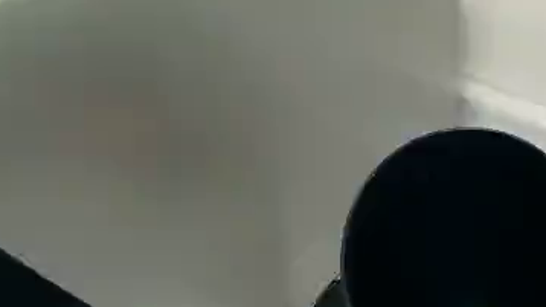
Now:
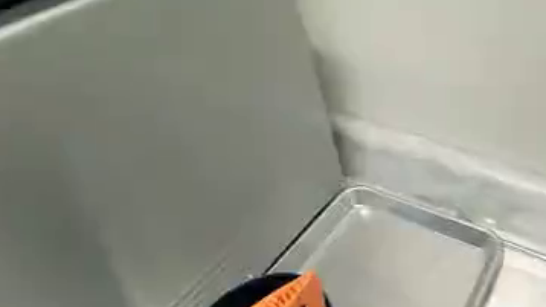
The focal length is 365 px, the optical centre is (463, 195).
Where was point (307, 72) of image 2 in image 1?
[452, 22]
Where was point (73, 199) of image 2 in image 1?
[259, 124]
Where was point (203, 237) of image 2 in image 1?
[346, 184]
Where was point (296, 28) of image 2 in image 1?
out of view
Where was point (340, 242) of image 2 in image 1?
hidden
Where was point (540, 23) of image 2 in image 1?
out of view
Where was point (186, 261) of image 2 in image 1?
[329, 207]
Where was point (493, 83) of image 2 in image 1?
out of view
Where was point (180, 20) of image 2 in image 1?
out of view
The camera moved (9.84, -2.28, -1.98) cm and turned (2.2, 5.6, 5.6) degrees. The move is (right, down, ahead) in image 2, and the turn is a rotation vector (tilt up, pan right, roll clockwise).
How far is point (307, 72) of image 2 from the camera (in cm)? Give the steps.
Same point in image 1: (452, 22)
Lens distortion: small
Without the rotation = (452, 22) rotated by (-2.2, -5.6, -5.6) degrees = (401, 41)
Shift in x = 401 - 307 = 94 px
Pixels from centre = 401 - 463 = -62 px
Depth = (focal length · move right - pixels from centre · move ahead) / shift = (365 · 9.84 - (-62) · (-1.98)) / 94 = (3591.6 - 122.76) / 94 = 3468.84 / 94 = 36.9 cm
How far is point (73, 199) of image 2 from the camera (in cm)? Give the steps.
Same point in image 1: (259, 124)
Lens distortion: too large to triangulate
Depth by eye ≈ 21.9 cm
